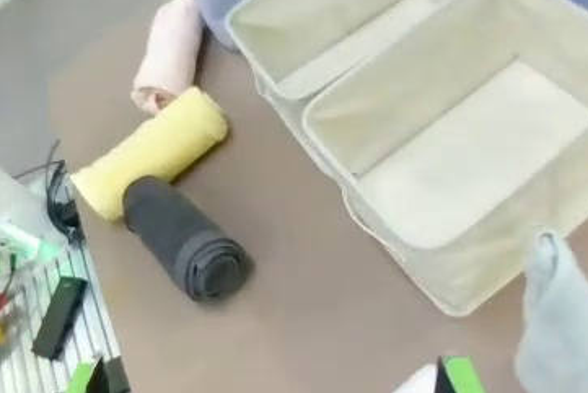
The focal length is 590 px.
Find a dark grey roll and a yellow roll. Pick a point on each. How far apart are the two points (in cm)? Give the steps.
Dark grey roll: pixel (199, 256), depth ≈ 62.7 cm
Yellow roll: pixel (170, 141), depth ≈ 77.0 cm
Offset in the image plane ≈ 15.1 cm
Depth offset = 77.0 − 62.7 = 14.3 cm
Distance = √(offset in the image plane² + depth offset²) = √(15.1² + 14.3²) = 20.8 cm
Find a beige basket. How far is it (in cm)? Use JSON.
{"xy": [489, 132], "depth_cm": 62.8}
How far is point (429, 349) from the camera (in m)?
0.539
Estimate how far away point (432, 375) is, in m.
0.466
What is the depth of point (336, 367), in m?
0.573
